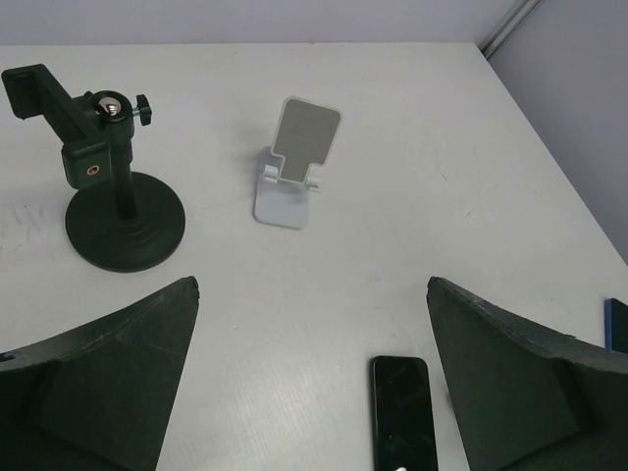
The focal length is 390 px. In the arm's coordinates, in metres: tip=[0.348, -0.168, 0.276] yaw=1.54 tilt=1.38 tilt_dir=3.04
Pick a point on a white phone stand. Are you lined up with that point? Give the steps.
White phone stand: pixel (295, 162)
Where the gripper would land, going straight down: (220, 379)
Error right in the image ≈ 0.049 m
Error up in the image ≈ 0.224 m
Image right, in the arm's axes = (cos(yaw), sin(yaw)) = (cos(1.54), sin(1.54)) = (0.031, 1.000)
Image up, in the arm's axes = (-sin(yaw), cos(yaw)) = (-1.000, 0.031)
Move = error right × image right + error up × image up = 0.049 × (0.031, 1.000) + 0.224 × (-1.000, 0.031) = (-0.222, 0.056) m
New position = tip + move = (0.348, -0.168) + (-0.222, 0.056) = (0.126, -0.112) m
Distance to move = √((-0.222)² + 0.056²) = 0.229 m
Lined up (within 0.02 m)? 0.229 ≥ 0.02, so no
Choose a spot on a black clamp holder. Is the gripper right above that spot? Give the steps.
Black clamp holder: pixel (123, 217)
Where the gripper would land, going straight down: (220, 379)
Error right in the image ≈ -0.114 m
Error up in the image ≈ 0.142 m
Image right, in the arm's axes = (cos(yaw), sin(yaw)) = (cos(1.54), sin(1.54)) = (0.031, 1.000)
Image up, in the arm's axes = (-sin(yaw), cos(yaw)) = (-1.000, 0.031)
Move = error right × image right + error up × image up = -0.114 × (0.031, 1.000) + 0.142 × (-1.000, 0.031) = (-0.146, -0.110) m
New position = tip + move = (0.348, -0.168) + (-0.146, -0.110) = (0.202, -0.278) m
Distance to move = √((-0.146)² + (-0.110)²) = 0.183 m
Lined up (within 0.02 m)? 0.183 ≥ 0.02, so no
